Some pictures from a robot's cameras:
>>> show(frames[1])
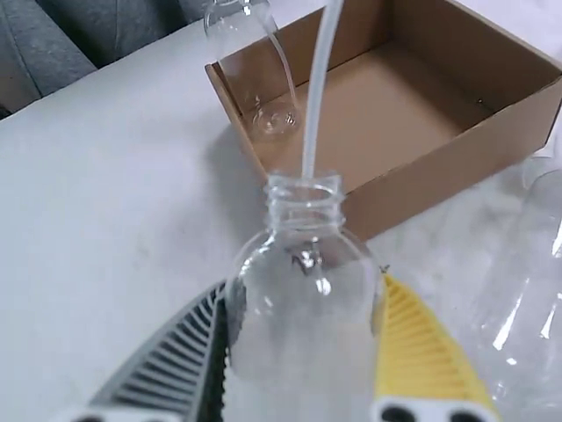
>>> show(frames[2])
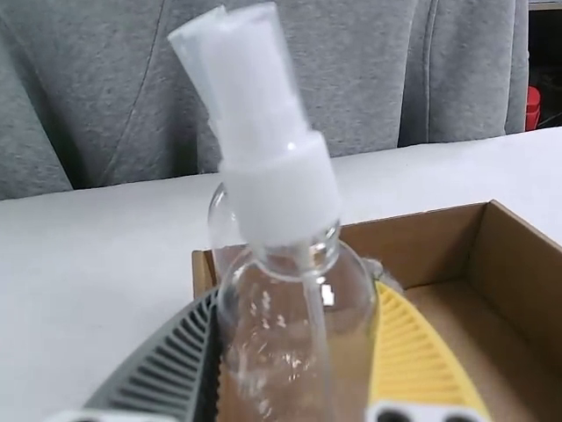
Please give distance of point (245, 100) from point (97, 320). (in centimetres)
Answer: 23.1 centimeters
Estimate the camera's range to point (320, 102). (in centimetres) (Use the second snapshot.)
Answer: 40.9 centimeters
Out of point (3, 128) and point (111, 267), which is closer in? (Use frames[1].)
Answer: point (111, 267)
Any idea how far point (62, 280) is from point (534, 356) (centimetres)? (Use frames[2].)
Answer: 31.6 centimeters
